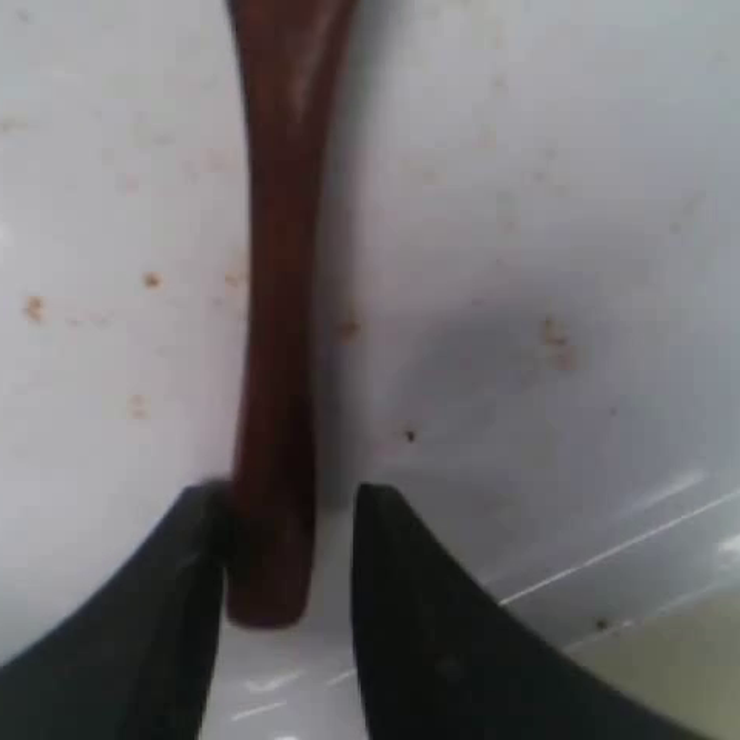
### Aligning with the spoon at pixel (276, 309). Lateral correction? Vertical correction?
0.2 centimeters to the left, 3.9 centimeters up

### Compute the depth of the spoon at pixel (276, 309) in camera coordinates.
10.3 centimeters

